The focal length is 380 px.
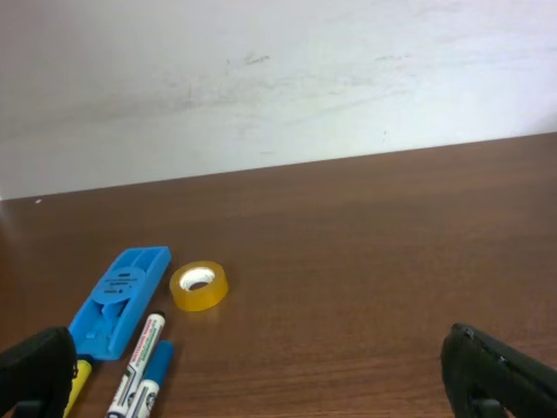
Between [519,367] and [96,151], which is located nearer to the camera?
[519,367]

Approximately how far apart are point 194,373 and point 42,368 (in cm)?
24.3

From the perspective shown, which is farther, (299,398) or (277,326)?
(277,326)

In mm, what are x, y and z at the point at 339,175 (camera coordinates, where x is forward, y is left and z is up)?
(569, -90, 49)

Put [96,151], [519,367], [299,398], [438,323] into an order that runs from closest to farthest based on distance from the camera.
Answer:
[519,367] < [299,398] < [438,323] < [96,151]

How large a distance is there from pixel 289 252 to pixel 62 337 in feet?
1.125

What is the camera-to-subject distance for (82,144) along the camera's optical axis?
621 millimetres

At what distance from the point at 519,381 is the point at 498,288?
12.13 inches

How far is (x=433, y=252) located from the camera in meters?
0.388

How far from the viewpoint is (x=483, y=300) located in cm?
32.5

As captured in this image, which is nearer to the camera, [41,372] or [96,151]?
[41,372]

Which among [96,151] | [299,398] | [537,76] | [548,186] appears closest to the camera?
[299,398]

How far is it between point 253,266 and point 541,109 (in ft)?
1.647

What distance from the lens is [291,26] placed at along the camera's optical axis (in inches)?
20.83

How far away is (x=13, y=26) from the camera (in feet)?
1.747

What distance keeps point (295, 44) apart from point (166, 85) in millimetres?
203

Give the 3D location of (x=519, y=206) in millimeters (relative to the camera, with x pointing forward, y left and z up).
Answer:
(437, -272, 3)

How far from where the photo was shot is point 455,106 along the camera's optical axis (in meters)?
0.580

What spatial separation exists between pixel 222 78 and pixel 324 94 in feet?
0.512

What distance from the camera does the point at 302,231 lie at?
0.452 meters

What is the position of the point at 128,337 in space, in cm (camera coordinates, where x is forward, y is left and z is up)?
(32.9, 13.4, -11.4)

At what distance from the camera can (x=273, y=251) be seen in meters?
0.427

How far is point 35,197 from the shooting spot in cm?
66.2
